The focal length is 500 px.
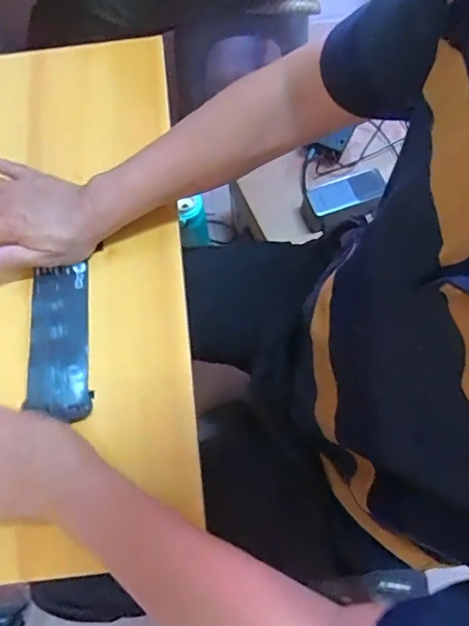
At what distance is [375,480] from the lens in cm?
37.2

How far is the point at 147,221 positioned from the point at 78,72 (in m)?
0.255

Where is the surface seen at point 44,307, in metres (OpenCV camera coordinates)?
(-0.196, -0.005, 0.516)

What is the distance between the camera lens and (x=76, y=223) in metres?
0.490

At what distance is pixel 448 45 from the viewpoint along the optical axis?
292 mm

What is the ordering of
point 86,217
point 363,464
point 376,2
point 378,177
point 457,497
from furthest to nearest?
point 378,177 > point 86,217 > point 363,464 > point 376,2 > point 457,497

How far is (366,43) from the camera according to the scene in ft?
1.201

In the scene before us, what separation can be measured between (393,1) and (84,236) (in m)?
0.331

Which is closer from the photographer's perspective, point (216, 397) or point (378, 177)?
point (216, 397)

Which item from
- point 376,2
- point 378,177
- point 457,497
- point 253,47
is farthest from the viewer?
point 253,47

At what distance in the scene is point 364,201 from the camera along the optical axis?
0.791 meters

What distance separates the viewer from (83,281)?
525 mm

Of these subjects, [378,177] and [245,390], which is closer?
[245,390]

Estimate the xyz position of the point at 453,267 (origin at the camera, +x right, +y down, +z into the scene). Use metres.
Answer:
(0.120, -0.025, 0.275)

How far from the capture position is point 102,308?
533 millimetres

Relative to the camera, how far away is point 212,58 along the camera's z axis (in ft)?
3.367

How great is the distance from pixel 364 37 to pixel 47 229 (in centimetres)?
32.7

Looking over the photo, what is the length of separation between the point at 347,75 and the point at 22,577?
0.499 m

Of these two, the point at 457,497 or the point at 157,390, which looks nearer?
the point at 457,497

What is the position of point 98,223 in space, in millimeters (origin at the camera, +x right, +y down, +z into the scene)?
(-135, -89, 496)

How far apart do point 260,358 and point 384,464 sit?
24.7cm

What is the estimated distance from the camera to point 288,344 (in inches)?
22.84

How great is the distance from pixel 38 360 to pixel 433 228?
1.254 ft
